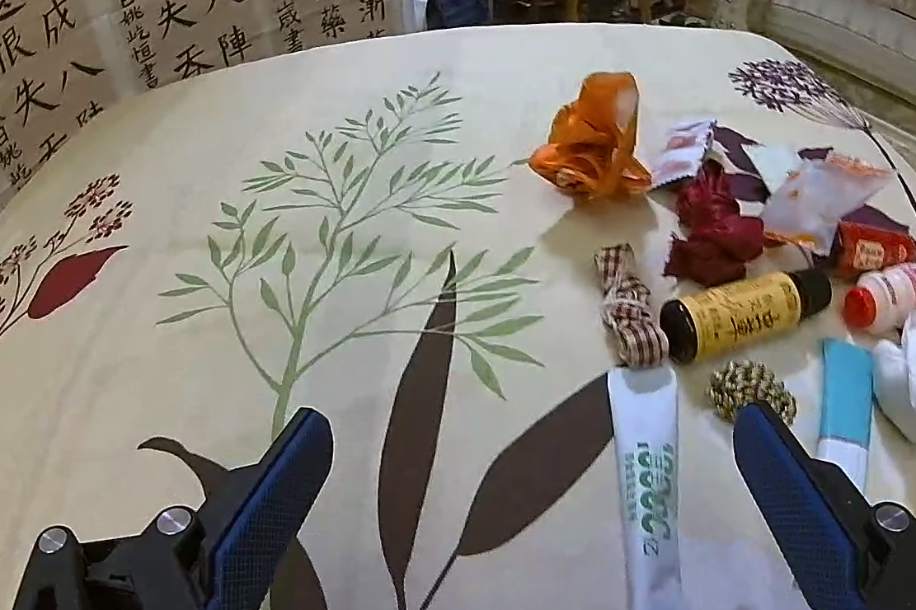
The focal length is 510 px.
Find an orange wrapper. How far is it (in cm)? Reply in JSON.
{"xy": [587, 157], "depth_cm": 20.6}
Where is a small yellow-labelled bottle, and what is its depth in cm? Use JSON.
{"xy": [729, 316], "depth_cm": 16.4}
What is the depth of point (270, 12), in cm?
77.0
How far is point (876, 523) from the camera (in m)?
0.061
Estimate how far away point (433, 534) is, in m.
0.133
